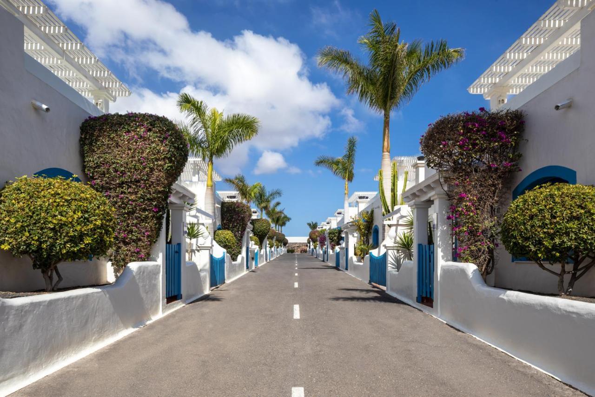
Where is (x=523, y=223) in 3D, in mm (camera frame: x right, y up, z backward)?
(3702, -403, -7223)

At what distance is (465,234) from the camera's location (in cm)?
1037

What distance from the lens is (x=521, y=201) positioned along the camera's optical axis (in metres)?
7.58

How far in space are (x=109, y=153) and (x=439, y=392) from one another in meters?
8.66

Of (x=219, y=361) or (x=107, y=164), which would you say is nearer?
(x=219, y=361)

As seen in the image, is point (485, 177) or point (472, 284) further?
point (485, 177)

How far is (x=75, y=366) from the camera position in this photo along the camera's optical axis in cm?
619

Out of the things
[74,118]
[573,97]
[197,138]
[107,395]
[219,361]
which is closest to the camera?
[107,395]

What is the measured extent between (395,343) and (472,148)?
531 centimetres

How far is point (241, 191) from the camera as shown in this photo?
139 feet

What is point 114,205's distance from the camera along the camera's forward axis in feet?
33.7

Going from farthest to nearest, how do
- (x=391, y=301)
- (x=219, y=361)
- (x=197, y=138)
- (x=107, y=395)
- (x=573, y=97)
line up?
(x=197, y=138) > (x=391, y=301) > (x=573, y=97) > (x=219, y=361) > (x=107, y=395)

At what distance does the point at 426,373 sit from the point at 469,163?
613 cm

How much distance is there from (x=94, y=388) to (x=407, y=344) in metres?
4.84

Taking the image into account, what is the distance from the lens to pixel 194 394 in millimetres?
4941

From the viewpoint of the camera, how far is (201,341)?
7660 mm

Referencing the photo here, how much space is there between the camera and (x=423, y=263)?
1274 cm

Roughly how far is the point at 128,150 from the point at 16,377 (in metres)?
6.19

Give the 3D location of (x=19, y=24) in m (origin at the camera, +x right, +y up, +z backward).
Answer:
(-5.07, 3.16, -8.05)

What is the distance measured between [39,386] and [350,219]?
3666cm

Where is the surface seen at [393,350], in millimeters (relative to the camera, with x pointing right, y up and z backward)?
(1514, -2409, -6992)

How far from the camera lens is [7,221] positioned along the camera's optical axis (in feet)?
22.0

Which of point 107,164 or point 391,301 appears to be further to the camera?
point 391,301
